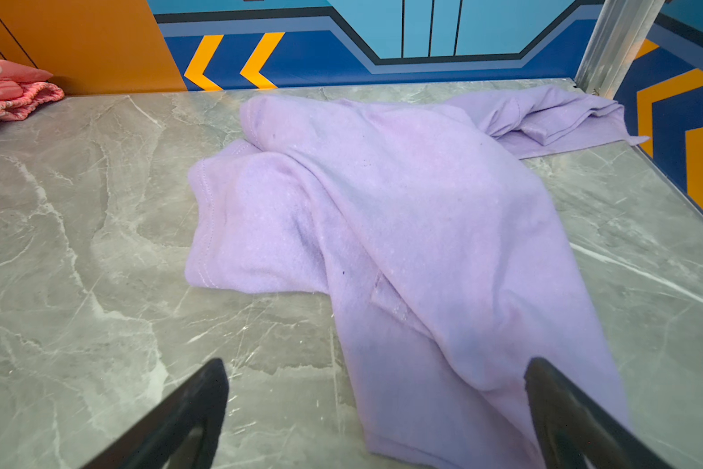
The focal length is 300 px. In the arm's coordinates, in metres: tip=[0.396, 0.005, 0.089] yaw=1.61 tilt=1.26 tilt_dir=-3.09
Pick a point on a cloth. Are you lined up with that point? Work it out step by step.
Cloth: pixel (372, 204)
Spot straight below the gripper: (379, 429)
Error right in the image ≈ -0.001 m
Error up in the image ≈ 0.099 m
Image right, in the arm's axes = (cos(yaw), sin(yaw)) = (cos(1.61), sin(1.61)) = (-0.039, 0.999)
Image up, in the arm's axes = (-sin(yaw), cos(yaw)) = (-0.999, -0.039)
Move = error right × image right + error up × image up = -0.001 × (-0.039, 0.999) + 0.099 × (-0.999, -0.039) = (-0.099, -0.005) m
Goal = tip + move = (0.396, 0.005) + (-0.099, -0.005) = (0.297, 0.000) m
Distance to move = √((-0.099)² + (-0.005)²) = 0.099 m
Lined up (within 0.02 m)? 0.099 ≥ 0.02, so no
